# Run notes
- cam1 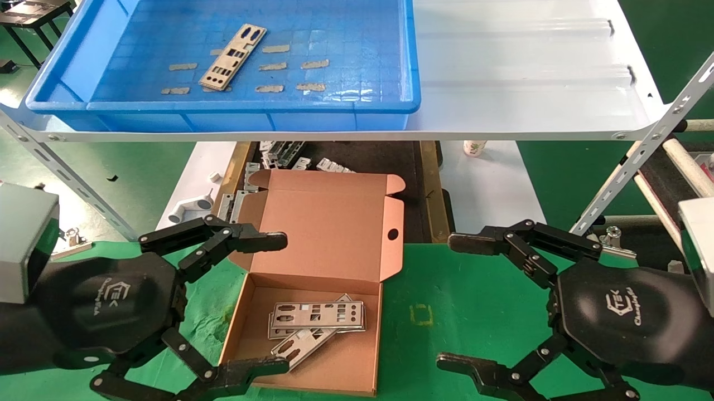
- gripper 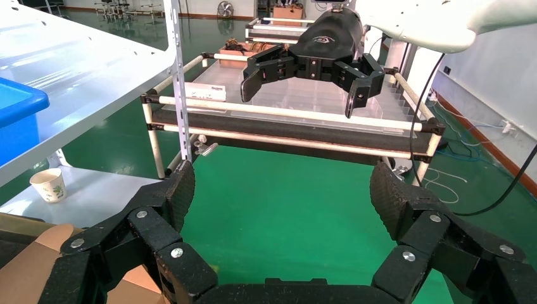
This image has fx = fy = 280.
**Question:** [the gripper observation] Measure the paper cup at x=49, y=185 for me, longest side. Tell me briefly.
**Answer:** That's around 96 millimeters.

